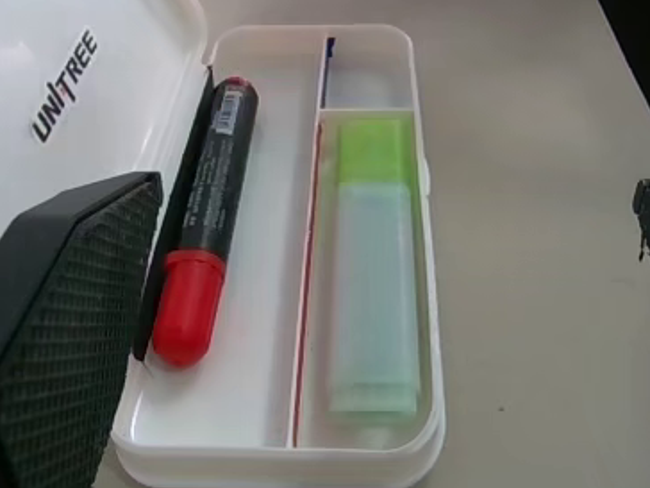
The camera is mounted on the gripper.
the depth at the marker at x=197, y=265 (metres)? 0.210 metres
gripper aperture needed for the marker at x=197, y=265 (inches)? 0.6 inches
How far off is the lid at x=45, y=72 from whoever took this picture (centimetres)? 20.0 centimetres
